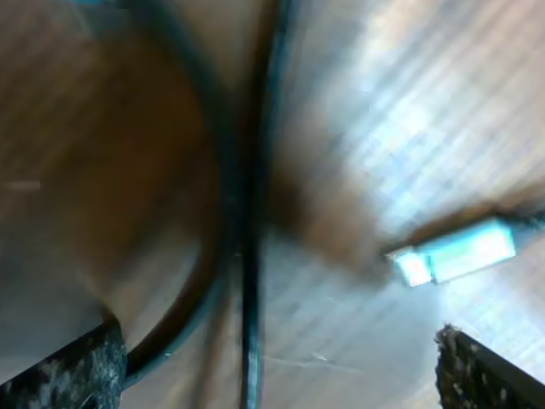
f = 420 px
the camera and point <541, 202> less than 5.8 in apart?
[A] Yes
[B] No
[A] Yes
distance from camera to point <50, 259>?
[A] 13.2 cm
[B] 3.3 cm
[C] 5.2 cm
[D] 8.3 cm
[D] 8.3 cm
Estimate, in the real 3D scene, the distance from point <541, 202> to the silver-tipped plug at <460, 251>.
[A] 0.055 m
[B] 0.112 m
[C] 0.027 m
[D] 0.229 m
[C] 0.027 m
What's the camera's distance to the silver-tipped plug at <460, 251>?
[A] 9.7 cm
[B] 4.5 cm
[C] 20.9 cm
[A] 9.7 cm
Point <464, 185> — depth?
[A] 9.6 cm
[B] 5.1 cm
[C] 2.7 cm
[A] 9.6 cm
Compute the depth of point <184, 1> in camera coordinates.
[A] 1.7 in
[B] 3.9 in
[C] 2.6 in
[C] 2.6 in
